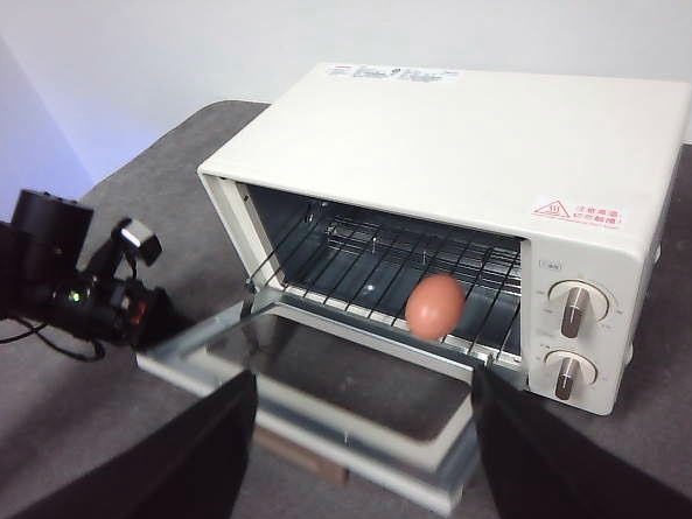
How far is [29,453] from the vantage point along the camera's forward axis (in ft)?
1.749

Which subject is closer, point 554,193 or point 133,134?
point 554,193

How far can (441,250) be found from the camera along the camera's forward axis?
22.53 inches

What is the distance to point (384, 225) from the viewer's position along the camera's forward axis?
60.3 centimetres

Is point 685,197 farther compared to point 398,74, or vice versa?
point 685,197

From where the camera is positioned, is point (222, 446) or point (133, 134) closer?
point (222, 446)

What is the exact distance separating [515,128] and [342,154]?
5.44 inches

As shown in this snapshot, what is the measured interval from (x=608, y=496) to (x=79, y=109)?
151.3 centimetres

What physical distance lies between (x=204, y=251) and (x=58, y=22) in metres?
0.776

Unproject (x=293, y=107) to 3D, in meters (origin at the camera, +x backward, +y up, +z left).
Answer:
(-0.514, 0.148, 0.051)

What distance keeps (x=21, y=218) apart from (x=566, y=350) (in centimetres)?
46.2

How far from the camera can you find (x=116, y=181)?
2.968 feet

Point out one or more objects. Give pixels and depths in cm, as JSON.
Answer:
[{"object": "oven door", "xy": [331, 388], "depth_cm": 51.0}, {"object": "cream toaster oven", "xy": [447, 133], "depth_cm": 42.2}, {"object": "reddish-brown egg", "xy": [434, 306], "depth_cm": 42.6}]

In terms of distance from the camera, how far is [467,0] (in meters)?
0.674

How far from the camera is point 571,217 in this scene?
0.321 m

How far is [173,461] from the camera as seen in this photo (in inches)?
3.21

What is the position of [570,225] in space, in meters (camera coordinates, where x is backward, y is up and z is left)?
(-0.316, 0.021, -0.136)

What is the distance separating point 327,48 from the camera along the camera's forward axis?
2.758ft
